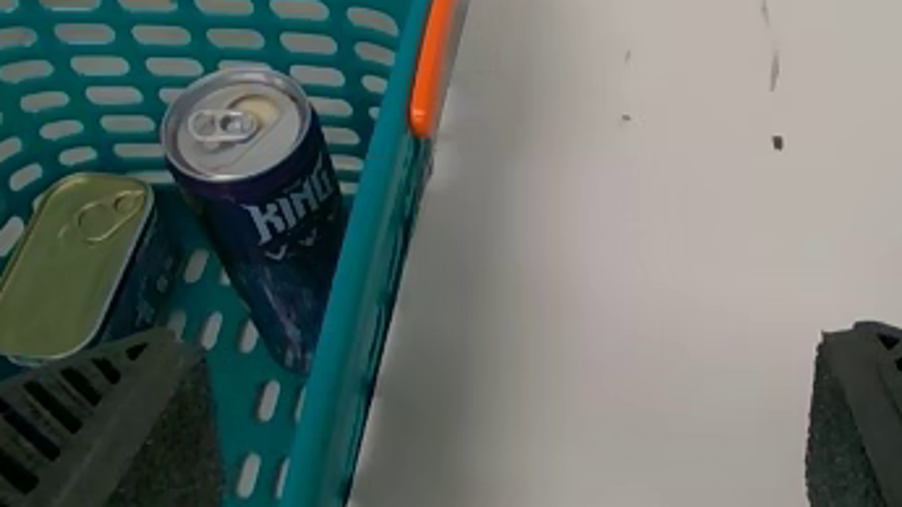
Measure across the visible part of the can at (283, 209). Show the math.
True size ≈ 5.3 cm
Endpoints: (212, 245), (336, 183)
Size in the image = √((336 - 212)² + (245 - 183)²) = 139 px
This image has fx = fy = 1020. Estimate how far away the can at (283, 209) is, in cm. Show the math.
Depth = focal length · true size / size in the image = 1020 · 5.3 / 139 = 38.9 cm
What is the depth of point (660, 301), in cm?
34.9
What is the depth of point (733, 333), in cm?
34.2
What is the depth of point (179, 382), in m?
0.106
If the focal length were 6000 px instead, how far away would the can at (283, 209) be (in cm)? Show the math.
Depth = focal length · true size / size in the image = 6000 · 5.3 / 139 = 228.8 cm
